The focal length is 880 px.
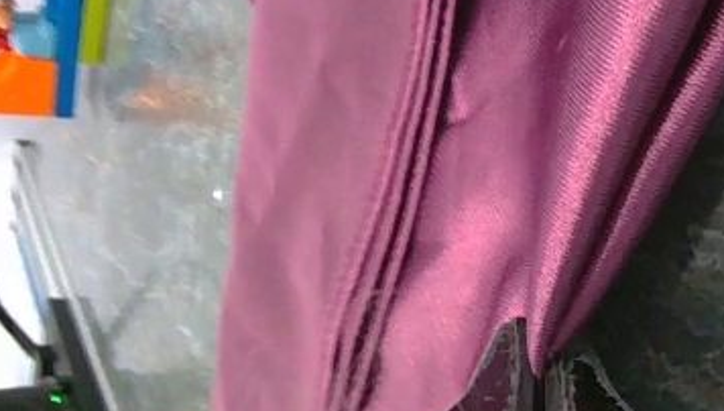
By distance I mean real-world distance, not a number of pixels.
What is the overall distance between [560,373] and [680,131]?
0.040 m

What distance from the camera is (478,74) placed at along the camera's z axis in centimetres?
17.3

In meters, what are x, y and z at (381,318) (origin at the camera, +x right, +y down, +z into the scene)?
(0.005, 0.025, 0.200)

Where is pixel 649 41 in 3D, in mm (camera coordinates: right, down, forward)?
(41, -24, 121)

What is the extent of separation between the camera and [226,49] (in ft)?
1.040

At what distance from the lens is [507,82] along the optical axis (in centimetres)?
16.6

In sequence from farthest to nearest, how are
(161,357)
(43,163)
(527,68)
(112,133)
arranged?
1. (43,163)
2. (112,133)
3. (161,357)
4. (527,68)

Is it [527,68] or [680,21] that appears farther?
[527,68]

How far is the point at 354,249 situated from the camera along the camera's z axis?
0.689 feet

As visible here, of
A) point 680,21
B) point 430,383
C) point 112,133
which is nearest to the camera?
point 680,21

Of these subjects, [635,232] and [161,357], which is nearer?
[635,232]

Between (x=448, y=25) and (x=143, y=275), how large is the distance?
277 mm

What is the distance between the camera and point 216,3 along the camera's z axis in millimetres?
325

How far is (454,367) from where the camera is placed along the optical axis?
0.589 ft

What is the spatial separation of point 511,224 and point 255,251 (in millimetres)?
108

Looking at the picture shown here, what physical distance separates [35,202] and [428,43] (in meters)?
0.556

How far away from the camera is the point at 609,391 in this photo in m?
0.105

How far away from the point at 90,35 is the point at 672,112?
1.333ft

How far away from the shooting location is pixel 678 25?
120mm

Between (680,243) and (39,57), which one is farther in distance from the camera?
(39,57)

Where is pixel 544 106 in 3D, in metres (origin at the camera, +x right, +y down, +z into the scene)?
(0.033, -0.018, 0.155)

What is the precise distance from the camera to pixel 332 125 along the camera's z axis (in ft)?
0.725

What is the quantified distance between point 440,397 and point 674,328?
68 mm
